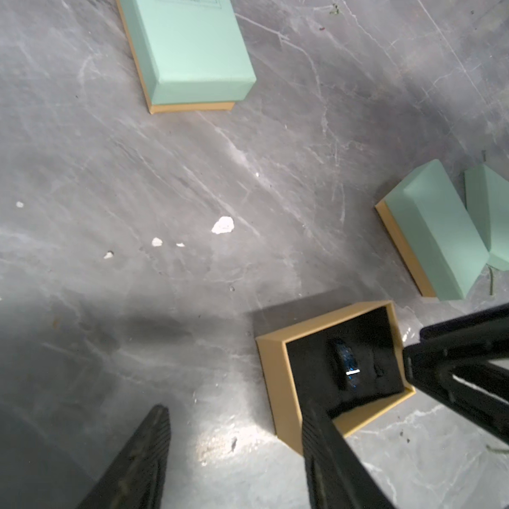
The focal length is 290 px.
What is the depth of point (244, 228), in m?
0.156
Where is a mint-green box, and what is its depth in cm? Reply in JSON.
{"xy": [191, 57], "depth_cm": 12.8}
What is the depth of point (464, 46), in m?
0.324
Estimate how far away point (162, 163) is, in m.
0.143
